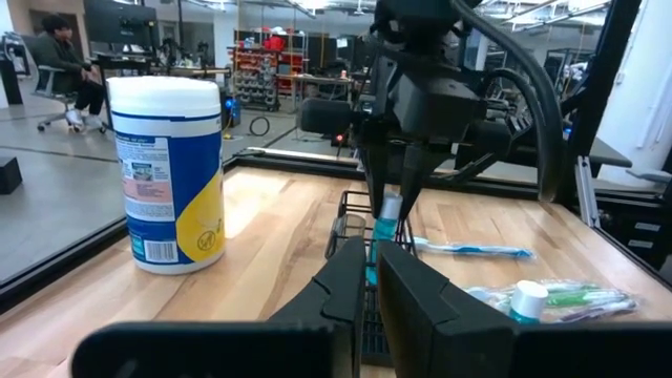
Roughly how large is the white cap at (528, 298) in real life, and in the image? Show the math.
Actual size ≈ 3.4 cm
Edge pixels: (523, 315), (534, 283)
Size in pixels = sqrt((534 - 523)^2 + (315 - 283)^2) = 34 px
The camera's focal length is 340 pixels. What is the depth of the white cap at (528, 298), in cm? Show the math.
Depth = focal length * actual size / size in pixels = 340 * 3.4 / 34 = 34.0 cm
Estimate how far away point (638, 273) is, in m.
0.479
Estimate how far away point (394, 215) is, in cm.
32.0
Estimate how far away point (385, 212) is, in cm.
31.9
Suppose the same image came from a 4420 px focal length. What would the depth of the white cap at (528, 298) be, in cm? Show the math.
Depth = focal length * actual size / size in pixels = 4420 * 3.4 / 34 = 442.0 cm
